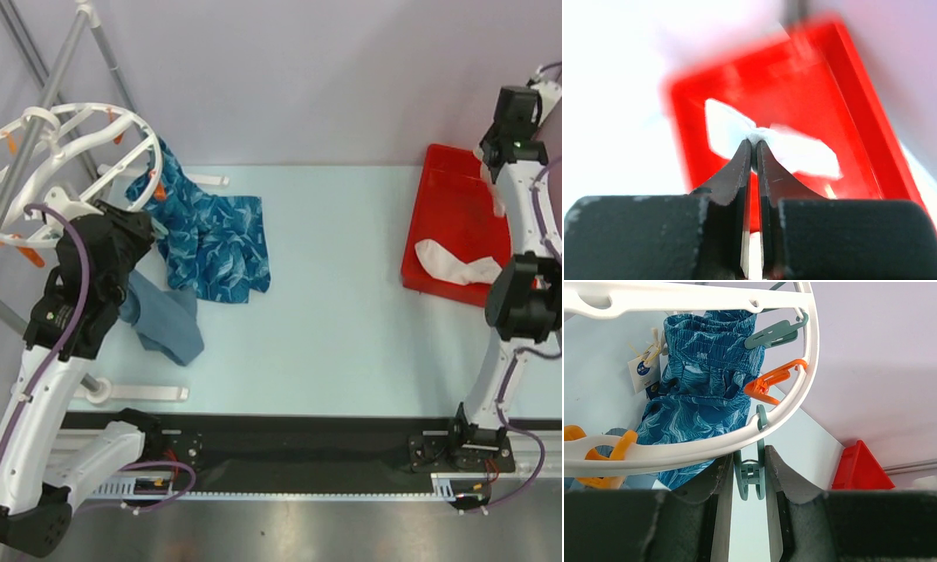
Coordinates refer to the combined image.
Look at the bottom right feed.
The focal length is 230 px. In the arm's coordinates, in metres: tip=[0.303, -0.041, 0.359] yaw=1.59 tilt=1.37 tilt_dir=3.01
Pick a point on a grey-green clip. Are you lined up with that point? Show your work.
Grey-green clip: pixel (750, 481)
Going straight down, the gripper lands at: (743, 451)
Error right in the image: about 0.010 m
Error up in the image: about -0.016 m
Image right, in the arm's axes = (cos(yaw), sin(yaw)) = (cos(1.59), sin(1.59)) = (-0.019, 1.000)
Image up, in the arm's axes = (-sin(yaw), cos(yaw)) = (-1.000, -0.019)
Move = error right * image right + error up * image up = 0.010 * (-0.019, 1.000) + (-0.016) * (-1.000, -0.019) = (0.016, 0.010) m
Target = tip + move = (0.303, -0.041) + (0.016, 0.010) = (0.319, -0.031) m
Distance to move = sqrt(0.016^2 + 0.010^2) = 0.019 m
Lined up (within 0.02 m)? 0.019 < 0.02, so yes
